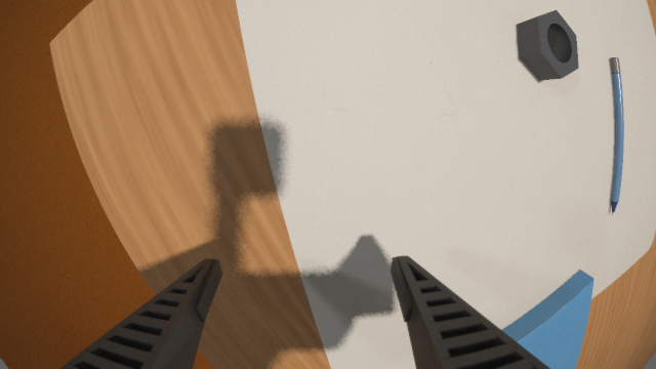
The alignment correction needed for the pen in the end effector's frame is 254 mm to the right and 56 mm up.
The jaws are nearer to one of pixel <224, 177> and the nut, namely pixel <224, 177>.
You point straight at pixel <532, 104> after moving 138 mm to the right and 63 mm up.
